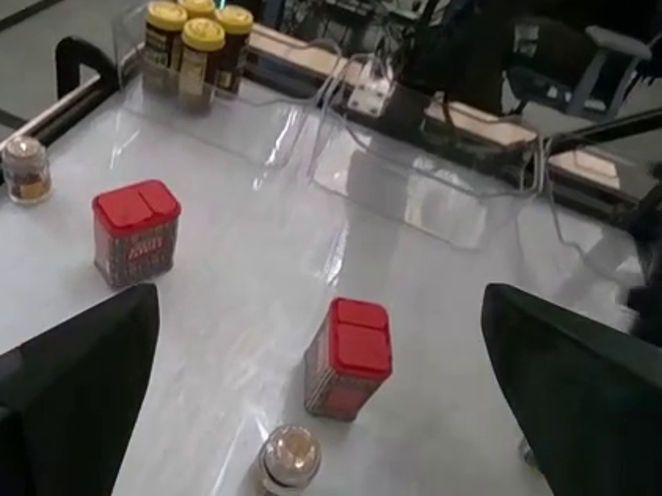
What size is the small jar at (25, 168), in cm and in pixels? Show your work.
Physical span ≈ 6.5 cm
Opposite edges: (20, 137), (31, 202)
Apparent span = √((31 - 20)² + (202 - 137)²) = 66 px
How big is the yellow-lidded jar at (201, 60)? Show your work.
Physical span ≈ 11.2 cm
Opposite edges: (198, 111), (205, 18)
Apparent span = √((205 - 198)² + (111 - 18)²) = 93 px
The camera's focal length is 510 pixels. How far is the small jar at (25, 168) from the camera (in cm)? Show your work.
Distance = focal length · physical span / apparent span = 510 · 6.5 / 66 = 50.2 cm
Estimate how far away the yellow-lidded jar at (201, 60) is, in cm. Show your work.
Distance = focal length · physical span / apparent span = 510 · 11.2 / 93 = 61.4 cm
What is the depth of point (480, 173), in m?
0.718
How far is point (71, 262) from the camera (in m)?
0.468
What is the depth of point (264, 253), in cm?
52.9
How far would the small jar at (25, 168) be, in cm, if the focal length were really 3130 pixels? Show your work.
Distance = focal length · physical span / apparent span = 3130 · 6.5 / 66 = 308.3 cm
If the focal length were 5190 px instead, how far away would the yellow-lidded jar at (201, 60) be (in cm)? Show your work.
Distance = focal length · physical span / apparent span = 5190 · 11.2 / 93 = 625.0 cm
